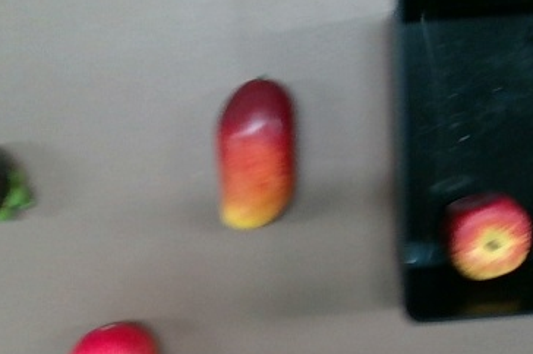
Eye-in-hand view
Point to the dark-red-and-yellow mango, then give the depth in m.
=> [255, 171], 0.44 metres
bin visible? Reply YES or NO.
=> YES
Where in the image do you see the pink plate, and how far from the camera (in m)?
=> Not visible
